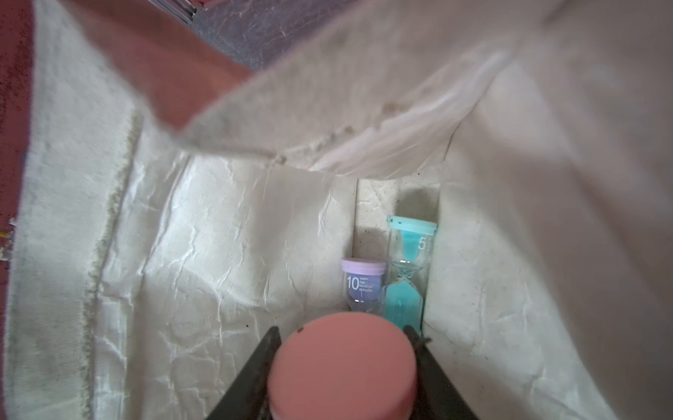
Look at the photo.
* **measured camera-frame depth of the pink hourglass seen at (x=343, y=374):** 70mm
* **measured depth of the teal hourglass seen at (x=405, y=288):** 227mm
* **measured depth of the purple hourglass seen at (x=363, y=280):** 234mm
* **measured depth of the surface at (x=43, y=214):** 100mm
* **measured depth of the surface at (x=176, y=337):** 157mm
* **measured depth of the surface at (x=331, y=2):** 333mm
